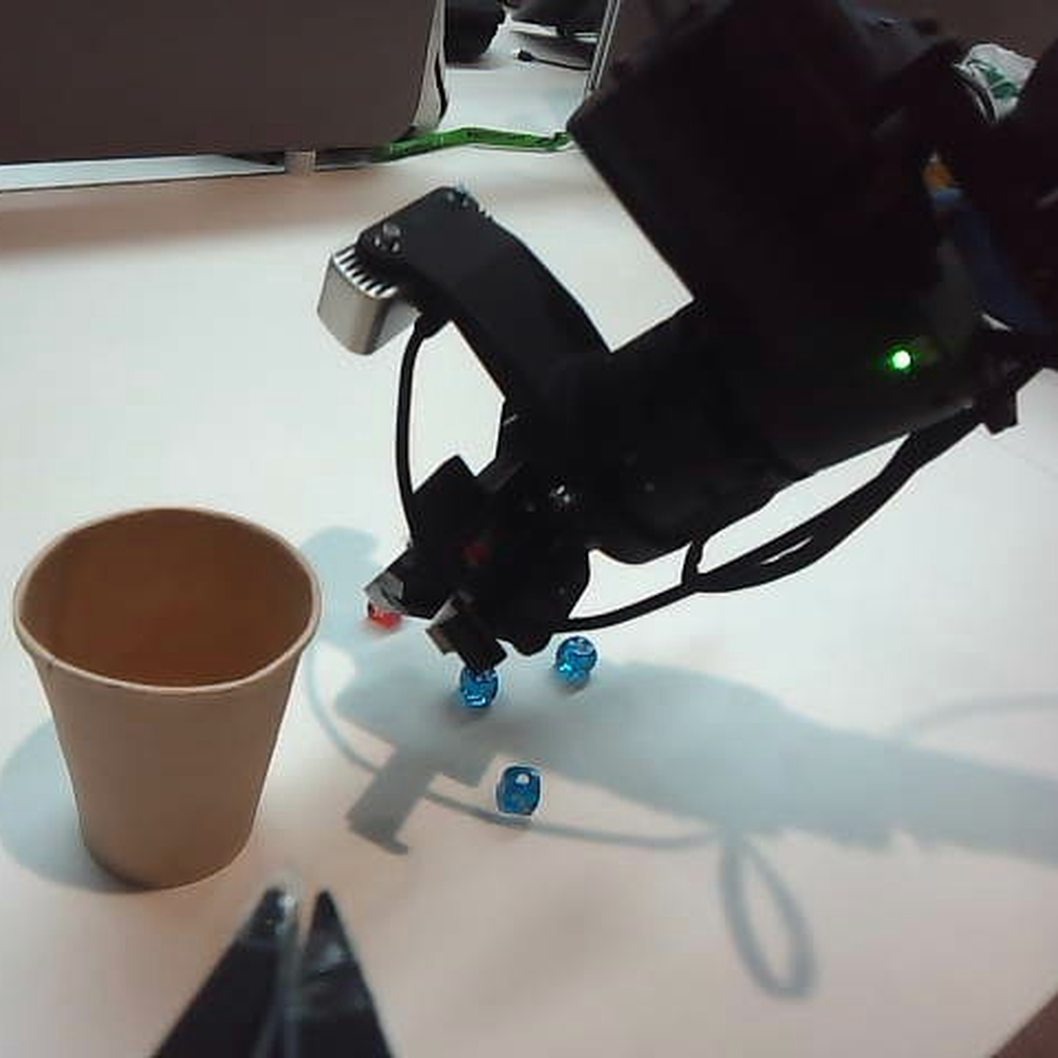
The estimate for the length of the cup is 10.5 centimetres.
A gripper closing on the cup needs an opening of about 6.6 centimetres.
